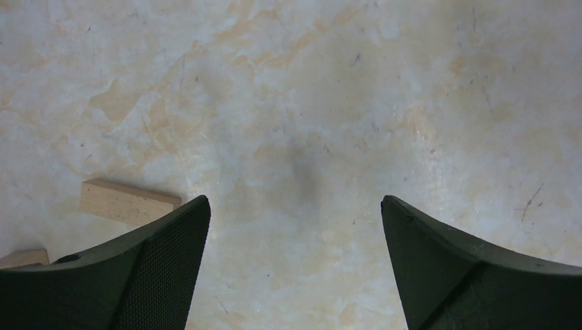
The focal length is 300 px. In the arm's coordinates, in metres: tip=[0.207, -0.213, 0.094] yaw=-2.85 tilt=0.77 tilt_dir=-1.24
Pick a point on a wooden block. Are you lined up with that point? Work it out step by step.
Wooden block: at (122, 203)
Spot straight below the gripper: (300, 178)
Error right in the picture ≈ -0.138 m
Error up in the picture ≈ -0.018 m
Picture right, in the arm's axes = (cos(yaw), sin(yaw)) = (cos(-2.85), sin(-2.85)) = (-0.958, -0.287)
Picture up, in the arm's axes = (-sin(yaw), cos(yaw)) = (0.287, -0.958)
Move = error right × picture right + error up × picture up = -0.138 × (-0.958, -0.287) + (-0.018) × (0.287, -0.958) = (0.127, 0.057) m
New position = tip + move = (0.207, -0.213) + (0.127, 0.057) = (0.334, -0.156) m
Distance to move = √(0.127² + 0.057²) = 0.139 m
Lined up (within 0.02 m)? 0.139 ≥ 0.02, so no
